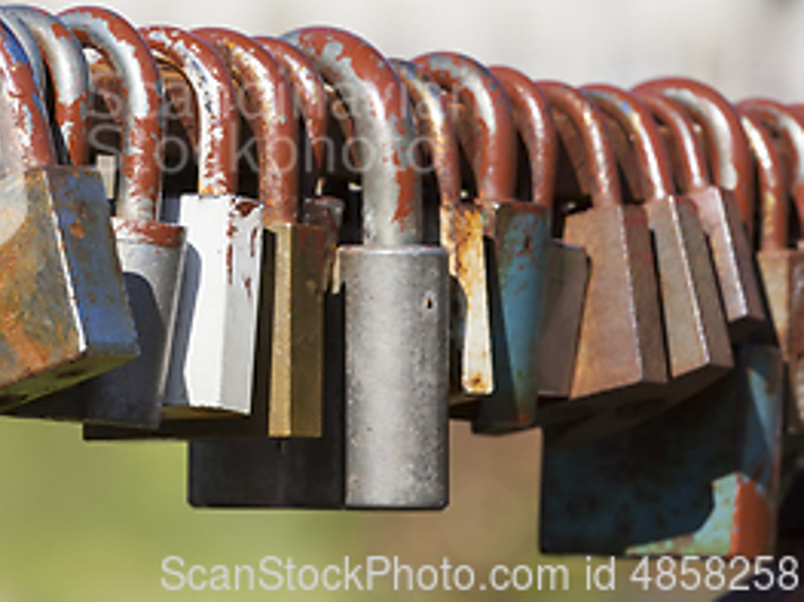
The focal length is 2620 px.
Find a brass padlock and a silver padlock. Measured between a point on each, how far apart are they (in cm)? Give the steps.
Brass padlock: pixel (32, 236), depth: about 51.2 cm
Silver padlock: pixel (389, 291), depth: about 57.5 cm
Gap in the image plane: about 8.0 cm
Depth gap = 57.5 - 51.2 = 6.3 cm
Total distance = sqrt(gap in the image plane^2 + depth gap^2) = sqrt(8.0^2 + 6.3^2) = 10.2 cm
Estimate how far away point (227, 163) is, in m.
0.57
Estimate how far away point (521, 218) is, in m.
0.60
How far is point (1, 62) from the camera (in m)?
0.54
